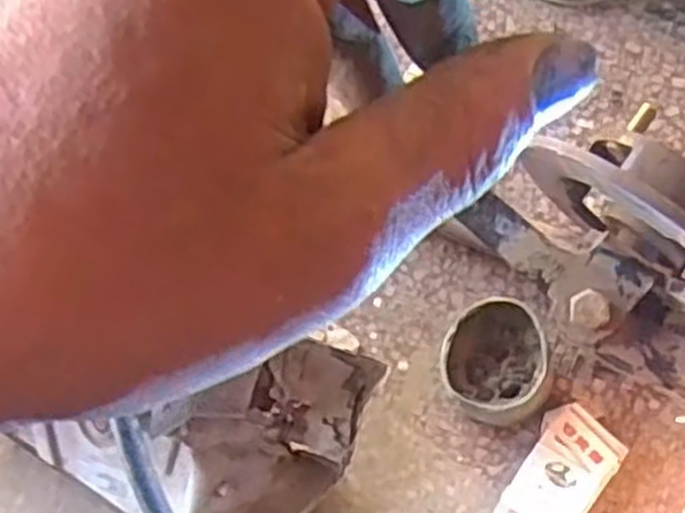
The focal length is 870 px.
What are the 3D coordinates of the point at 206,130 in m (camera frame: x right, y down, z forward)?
(-0.019, -0.018, 0.138)

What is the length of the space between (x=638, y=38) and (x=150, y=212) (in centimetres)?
70.8

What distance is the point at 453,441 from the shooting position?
0.667 m

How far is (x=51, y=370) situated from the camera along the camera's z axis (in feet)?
0.475

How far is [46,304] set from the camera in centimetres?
14.0

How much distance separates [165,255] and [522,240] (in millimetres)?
439

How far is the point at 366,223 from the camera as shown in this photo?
0.151 m

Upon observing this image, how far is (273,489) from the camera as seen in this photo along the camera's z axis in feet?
2.184

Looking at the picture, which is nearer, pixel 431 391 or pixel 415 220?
pixel 415 220

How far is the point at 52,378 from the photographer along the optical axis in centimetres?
14.6

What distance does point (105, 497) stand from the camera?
0.702 metres

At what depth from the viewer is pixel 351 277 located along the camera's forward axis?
0.152 metres

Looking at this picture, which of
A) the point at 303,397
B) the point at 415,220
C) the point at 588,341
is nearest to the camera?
the point at 415,220

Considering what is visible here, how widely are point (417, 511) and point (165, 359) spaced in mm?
545

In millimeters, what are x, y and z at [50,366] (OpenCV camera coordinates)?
(-44, 18, 144)

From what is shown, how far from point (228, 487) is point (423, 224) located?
0.525 meters

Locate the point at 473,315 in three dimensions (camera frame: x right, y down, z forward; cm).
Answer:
(10.0, 4.5, 65.4)

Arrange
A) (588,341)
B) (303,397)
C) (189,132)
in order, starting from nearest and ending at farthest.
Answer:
1. (189,132)
2. (588,341)
3. (303,397)

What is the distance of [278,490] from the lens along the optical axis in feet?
2.189

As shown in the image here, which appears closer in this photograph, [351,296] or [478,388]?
[351,296]

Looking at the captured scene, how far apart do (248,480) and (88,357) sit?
530mm

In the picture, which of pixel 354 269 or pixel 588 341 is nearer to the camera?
pixel 354 269
